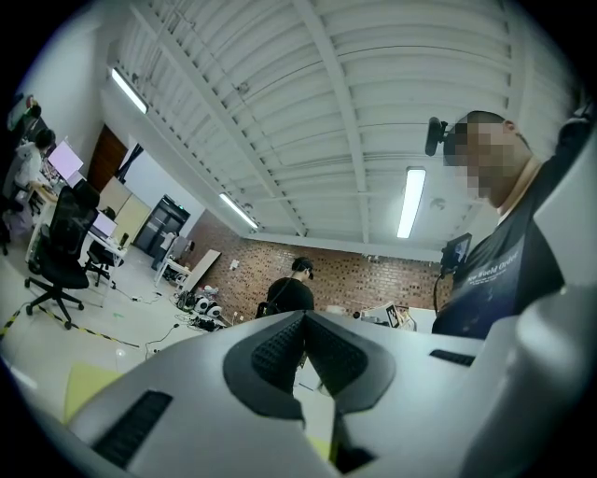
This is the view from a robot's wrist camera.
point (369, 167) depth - 1605 mm
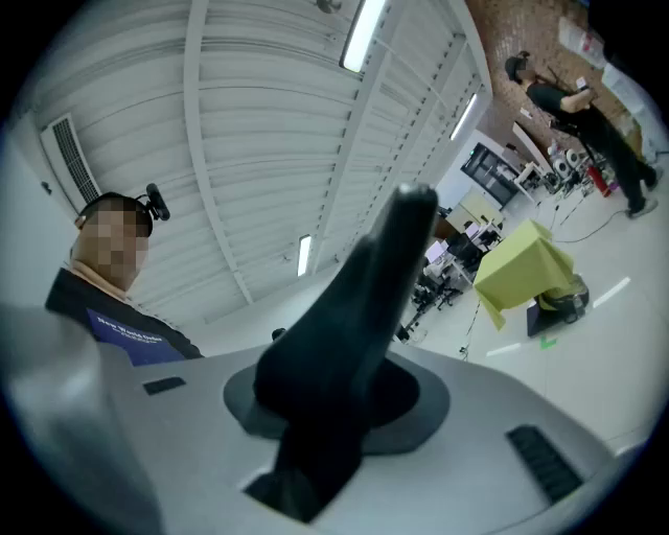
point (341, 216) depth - 3354 mm
